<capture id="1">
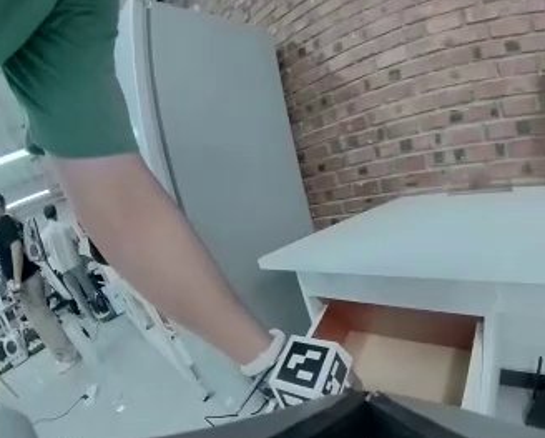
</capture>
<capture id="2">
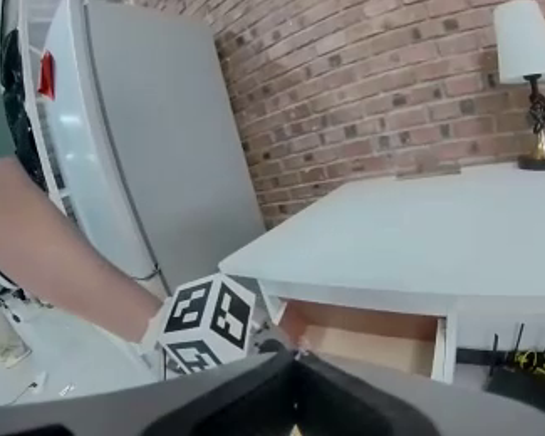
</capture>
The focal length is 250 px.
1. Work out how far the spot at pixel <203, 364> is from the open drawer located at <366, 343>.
13 in
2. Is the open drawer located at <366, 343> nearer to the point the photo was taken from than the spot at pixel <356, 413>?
No
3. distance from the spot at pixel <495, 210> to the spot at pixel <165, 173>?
31 in
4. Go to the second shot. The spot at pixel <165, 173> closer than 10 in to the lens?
No
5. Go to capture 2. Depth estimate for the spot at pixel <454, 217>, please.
13 in
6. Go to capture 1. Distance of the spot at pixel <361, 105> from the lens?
32 in
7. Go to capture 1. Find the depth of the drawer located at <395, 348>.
15 in
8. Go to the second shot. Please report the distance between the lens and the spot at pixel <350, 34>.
26 in
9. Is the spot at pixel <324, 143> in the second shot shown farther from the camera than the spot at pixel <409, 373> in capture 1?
Yes
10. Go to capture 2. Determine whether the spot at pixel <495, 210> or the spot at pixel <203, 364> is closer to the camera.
The spot at pixel <203, 364>
